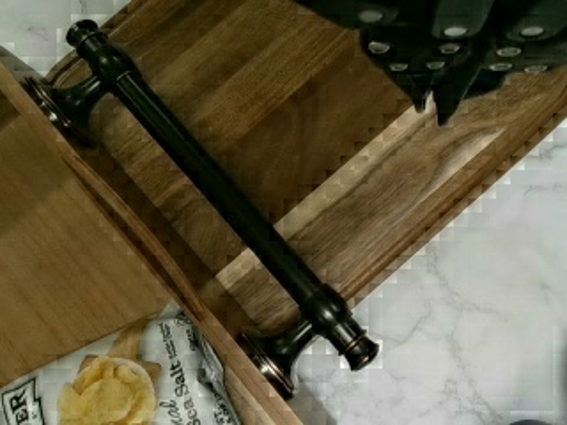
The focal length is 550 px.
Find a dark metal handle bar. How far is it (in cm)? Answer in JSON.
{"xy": [325, 310], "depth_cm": 35.1}
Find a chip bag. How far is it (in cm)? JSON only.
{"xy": [140, 378], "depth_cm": 36.1}
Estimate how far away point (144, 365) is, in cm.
36.5
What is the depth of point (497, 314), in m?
0.428
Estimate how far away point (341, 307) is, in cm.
35.4
